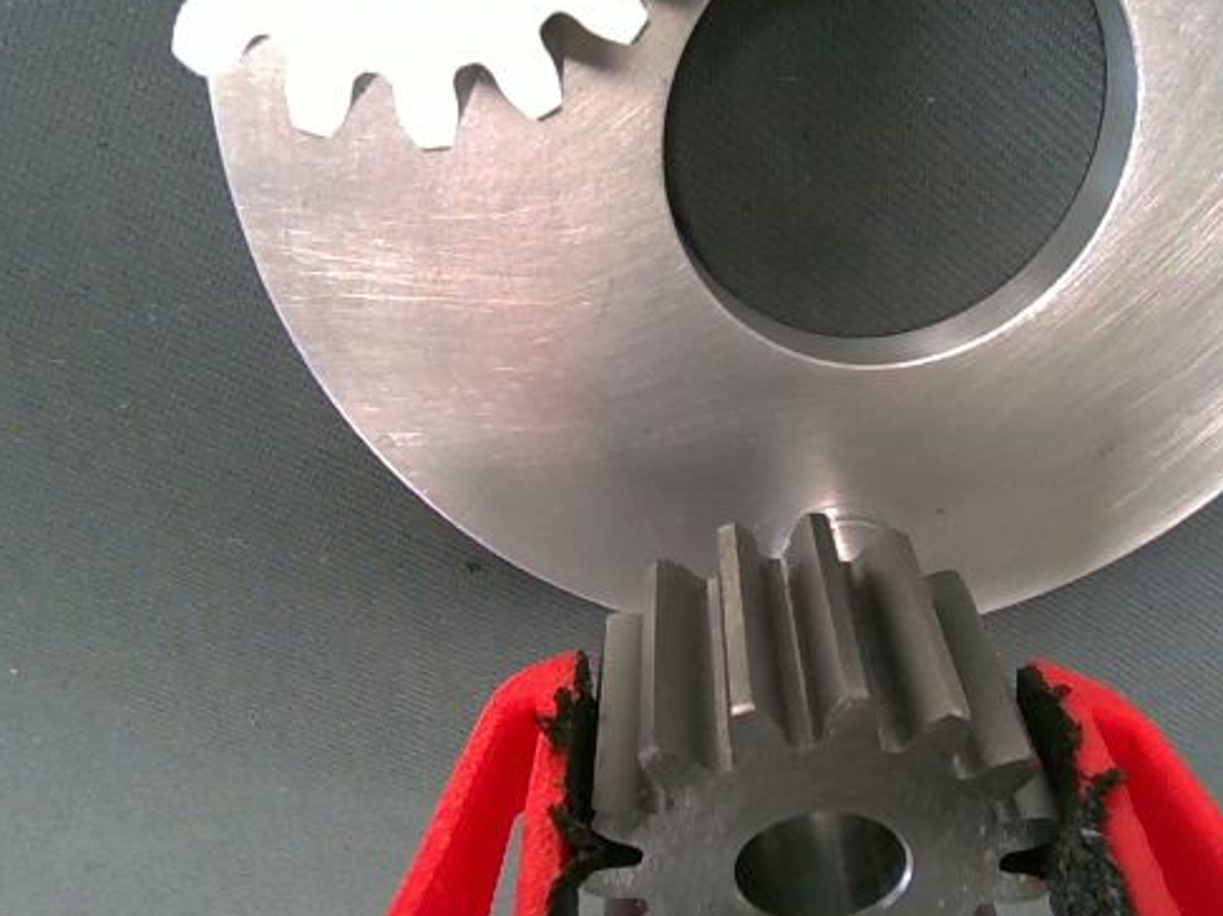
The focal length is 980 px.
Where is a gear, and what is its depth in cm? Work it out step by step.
Location: (821, 773)
Edges: (598, 769), (1028, 744)
Size in pixels = sqrt((1028 - 598)**2 + (769 - 744)**2) = 431 px
Actual size ~ 3.5 cm
Distance from the camera = focal length * actual size / size in pixels = 980 * 3.5 / 431 = 8.0 cm
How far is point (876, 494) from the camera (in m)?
0.127
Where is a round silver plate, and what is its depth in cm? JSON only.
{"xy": [497, 298], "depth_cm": 10.7}
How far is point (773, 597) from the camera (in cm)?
8.8
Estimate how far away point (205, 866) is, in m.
0.161
